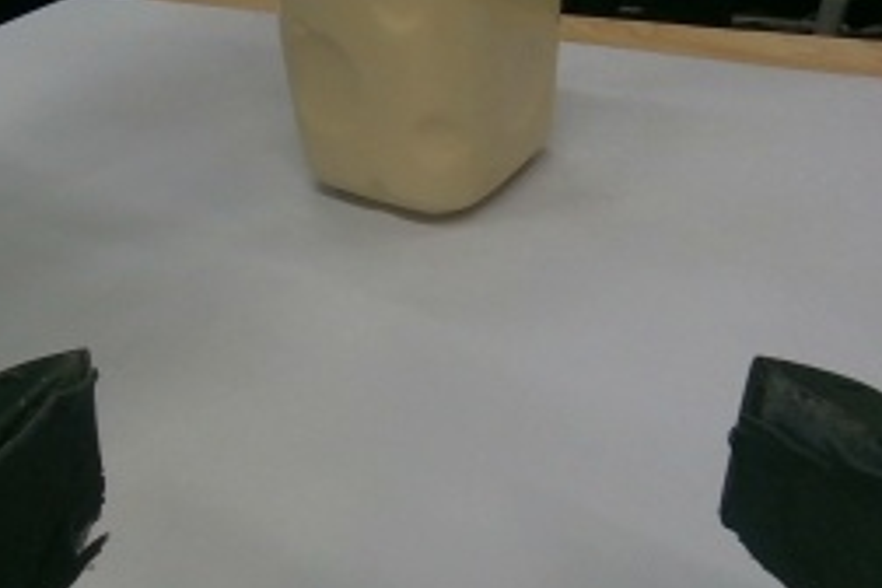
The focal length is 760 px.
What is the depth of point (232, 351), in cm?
24.6
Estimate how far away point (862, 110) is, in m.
0.304
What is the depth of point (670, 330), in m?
0.225
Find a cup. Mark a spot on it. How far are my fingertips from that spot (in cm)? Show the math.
Where the fingertips would meet: pixel (394, 411), depth ≈ 11.2 cm
Cup: pixel (425, 64), depth ≈ 24.0 cm
Ahead = object depth - fingertip depth = 24.0 - 11.2 = 12.8 cm
Right of the fingertips ≈ 2.0 cm
Down from the fingertips ≈ -10.0 cm
Straight-line distance = sqrt(ahead^2 + right^2 + down^2) = sqrt(12.8^2 + 2.0^2 + (-10.0)^2) = 16.4 cm
